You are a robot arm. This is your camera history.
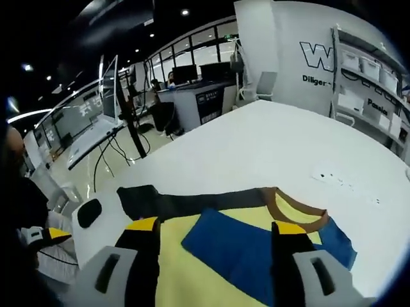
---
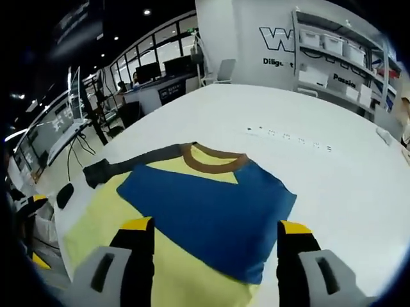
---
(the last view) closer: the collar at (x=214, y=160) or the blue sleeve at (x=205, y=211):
blue sleeve
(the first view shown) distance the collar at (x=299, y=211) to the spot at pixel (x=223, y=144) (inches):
11.3
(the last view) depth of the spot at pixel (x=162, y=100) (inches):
71.0
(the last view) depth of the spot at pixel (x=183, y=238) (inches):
6.1
